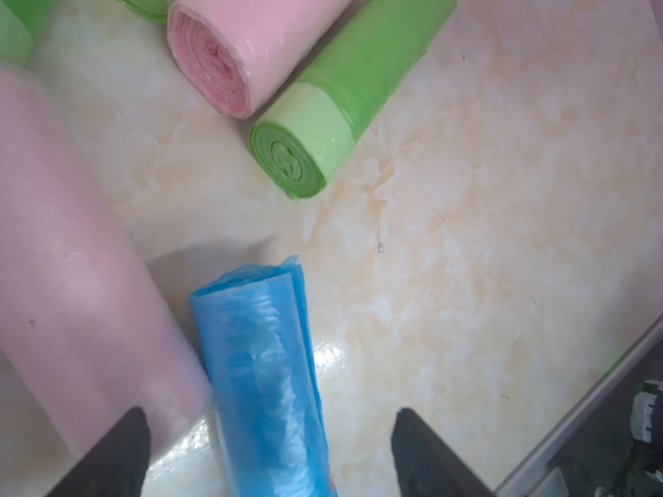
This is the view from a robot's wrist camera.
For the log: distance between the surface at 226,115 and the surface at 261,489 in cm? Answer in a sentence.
distance from the surface at 226,115 to the surface at 261,489 is roughly 15.4 centimetres
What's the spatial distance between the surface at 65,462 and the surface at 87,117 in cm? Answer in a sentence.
The surface at 65,462 and the surface at 87,117 are 13.6 centimetres apart.
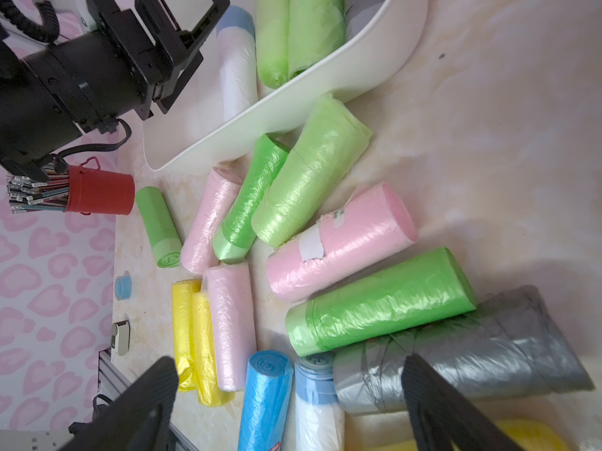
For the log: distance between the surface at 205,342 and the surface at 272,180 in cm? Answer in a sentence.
distance from the surface at 205,342 to the surface at 272,180 is roughly 20.9 centimetres
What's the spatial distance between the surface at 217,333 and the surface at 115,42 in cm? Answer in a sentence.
The surface at 217,333 and the surface at 115,42 are 26.9 centimetres apart.
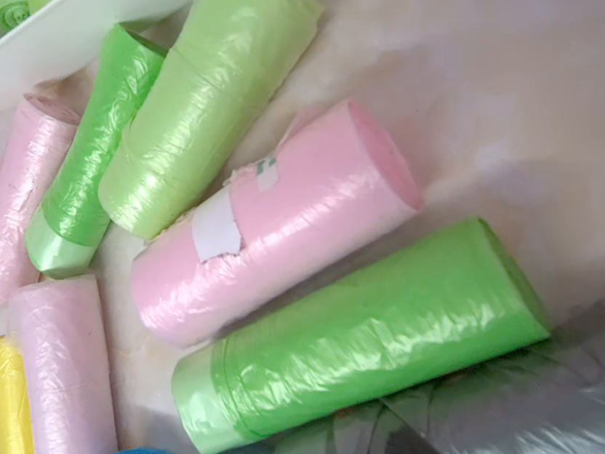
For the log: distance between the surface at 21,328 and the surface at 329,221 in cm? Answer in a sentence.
distance from the surface at 21,328 to the surface at 329,221 is roughly 20.0 centimetres
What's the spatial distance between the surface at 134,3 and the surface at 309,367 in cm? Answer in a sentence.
The surface at 134,3 and the surface at 309,367 are 18.1 centimetres apart.
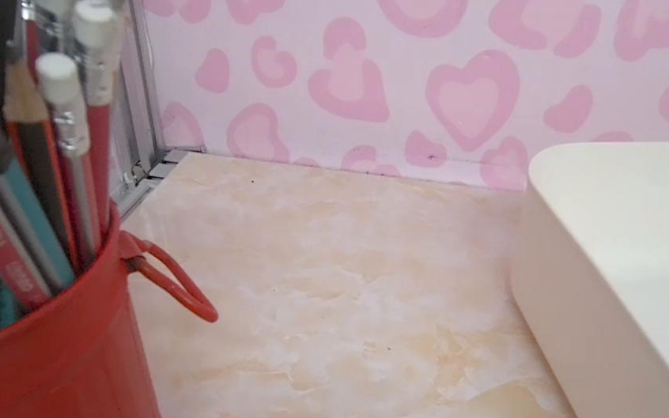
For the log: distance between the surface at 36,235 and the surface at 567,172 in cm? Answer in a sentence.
distance from the surface at 36,235 to the surface at 567,172 is roughly 28.5 centimetres
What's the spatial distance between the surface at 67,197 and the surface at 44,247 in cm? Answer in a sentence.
The surface at 67,197 and the surface at 44,247 are 1.5 centimetres apart.
